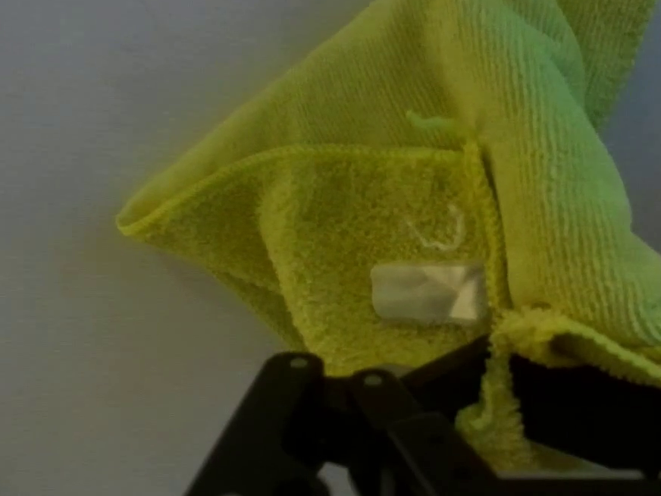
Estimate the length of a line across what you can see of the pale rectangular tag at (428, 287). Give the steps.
Actual size ≈ 2.0 cm
Edges: (428, 263), (428, 324)
Size in pixels = 324 − 263 = 61 px
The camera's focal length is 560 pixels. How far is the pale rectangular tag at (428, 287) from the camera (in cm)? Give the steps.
Distance = focal length × actual size ÷ size in pixels = 560 × 2.0 ÷ 61 = 18.4 cm
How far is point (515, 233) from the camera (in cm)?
13.9
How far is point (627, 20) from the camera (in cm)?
18.1
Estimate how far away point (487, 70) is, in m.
0.148
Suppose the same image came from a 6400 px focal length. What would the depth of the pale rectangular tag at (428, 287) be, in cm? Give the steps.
Distance = focal length × actual size ÷ size in pixels = 6400 × 2.0 ÷ 61 = 209.8 cm
